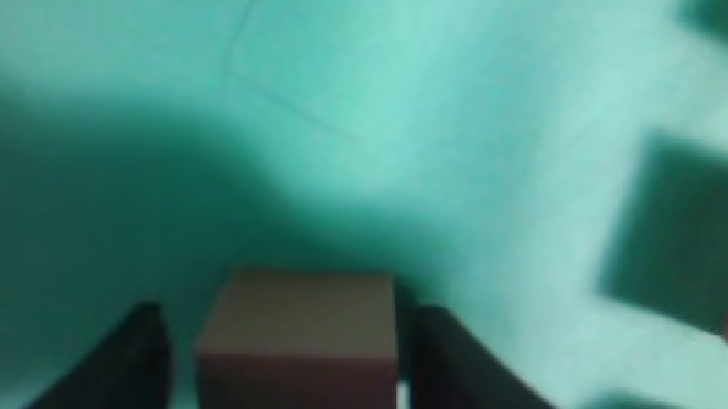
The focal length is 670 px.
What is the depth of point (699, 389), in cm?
12.5
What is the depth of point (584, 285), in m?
0.12
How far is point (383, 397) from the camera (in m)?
0.10
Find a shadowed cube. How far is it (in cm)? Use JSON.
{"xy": [296, 347], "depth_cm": 9.9}
